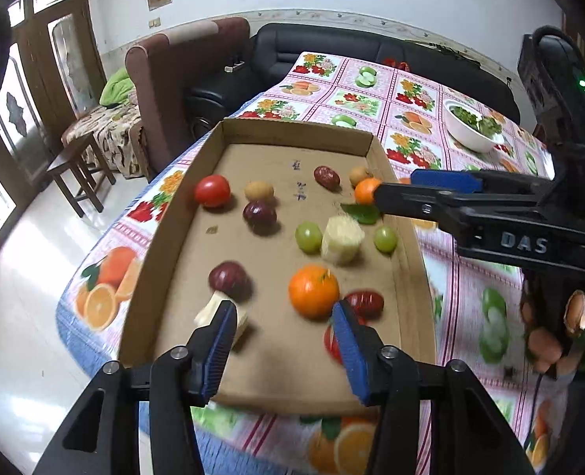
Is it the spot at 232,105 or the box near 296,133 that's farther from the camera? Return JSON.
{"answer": "spot at 232,105"}
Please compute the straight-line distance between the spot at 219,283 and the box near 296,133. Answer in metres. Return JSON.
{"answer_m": 0.22}
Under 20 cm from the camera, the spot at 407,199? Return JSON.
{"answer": true}
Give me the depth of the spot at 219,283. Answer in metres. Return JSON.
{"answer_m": 0.16}
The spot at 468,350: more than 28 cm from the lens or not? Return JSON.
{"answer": false}
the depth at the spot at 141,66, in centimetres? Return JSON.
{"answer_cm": 80}
